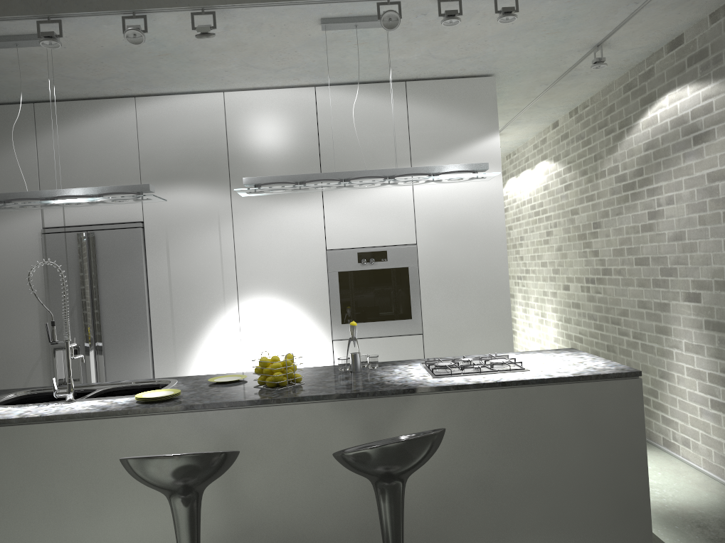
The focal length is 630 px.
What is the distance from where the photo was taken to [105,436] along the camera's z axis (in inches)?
115

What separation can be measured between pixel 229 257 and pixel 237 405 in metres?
2.07

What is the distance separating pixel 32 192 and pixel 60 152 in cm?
139

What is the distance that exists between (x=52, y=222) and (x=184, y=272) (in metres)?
1.06

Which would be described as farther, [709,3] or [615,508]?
[709,3]

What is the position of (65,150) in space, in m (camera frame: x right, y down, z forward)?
(-2.26, -0.92, 4.79)

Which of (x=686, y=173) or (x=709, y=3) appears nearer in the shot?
(x=709, y=3)

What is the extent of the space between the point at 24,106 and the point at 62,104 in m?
0.29

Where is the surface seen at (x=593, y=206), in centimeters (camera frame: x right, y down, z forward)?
(216, -61, 590)

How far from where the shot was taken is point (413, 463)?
2346 millimetres

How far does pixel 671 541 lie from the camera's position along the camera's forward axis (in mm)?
3350

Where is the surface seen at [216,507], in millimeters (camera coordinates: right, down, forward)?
(-680, 1103, 2942)

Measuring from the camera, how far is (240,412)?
2946mm

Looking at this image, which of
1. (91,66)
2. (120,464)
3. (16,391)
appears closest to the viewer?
(120,464)

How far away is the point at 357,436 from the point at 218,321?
2.19 meters

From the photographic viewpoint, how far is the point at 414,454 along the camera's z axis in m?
2.32

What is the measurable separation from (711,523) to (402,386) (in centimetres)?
203

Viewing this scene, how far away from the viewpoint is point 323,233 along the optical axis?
485cm

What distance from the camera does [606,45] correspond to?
14.5 ft

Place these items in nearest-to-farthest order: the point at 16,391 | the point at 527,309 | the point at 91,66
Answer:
the point at 16,391, the point at 91,66, the point at 527,309

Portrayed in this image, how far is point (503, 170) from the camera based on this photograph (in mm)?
8978

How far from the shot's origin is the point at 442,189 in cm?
488

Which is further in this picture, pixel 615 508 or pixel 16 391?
pixel 16 391
